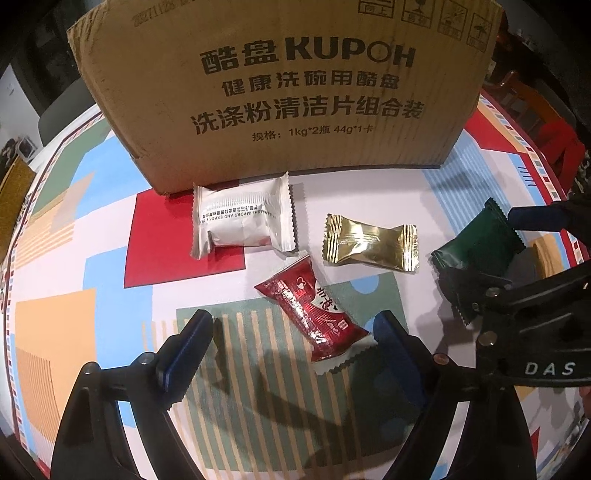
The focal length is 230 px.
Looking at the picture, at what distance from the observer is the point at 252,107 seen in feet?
0.325

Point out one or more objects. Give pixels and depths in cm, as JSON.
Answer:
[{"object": "cardboard box", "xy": [281, 85], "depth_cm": 8.9}]

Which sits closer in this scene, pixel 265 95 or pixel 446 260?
pixel 265 95

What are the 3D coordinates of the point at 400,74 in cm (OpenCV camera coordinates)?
(5.6, -9.1, 8.1)

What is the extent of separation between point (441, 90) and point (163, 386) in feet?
0.633

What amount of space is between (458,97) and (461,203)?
0.281ft

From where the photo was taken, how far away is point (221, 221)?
0.382 feet

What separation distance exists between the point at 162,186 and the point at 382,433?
0.214 m

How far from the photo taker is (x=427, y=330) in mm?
110

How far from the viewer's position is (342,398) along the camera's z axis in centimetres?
10.0

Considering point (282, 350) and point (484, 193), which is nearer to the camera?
point (282, 350)

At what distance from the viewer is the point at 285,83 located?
0.088 m

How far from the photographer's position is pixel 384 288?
122 mm

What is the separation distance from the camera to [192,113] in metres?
0.095

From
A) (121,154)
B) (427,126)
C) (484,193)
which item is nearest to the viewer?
(427,126)

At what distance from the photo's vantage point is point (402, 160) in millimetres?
145

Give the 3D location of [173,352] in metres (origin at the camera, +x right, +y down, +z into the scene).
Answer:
(-0.046, 0.039, 0.073)

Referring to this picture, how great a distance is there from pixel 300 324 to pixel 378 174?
12.1 centimetres
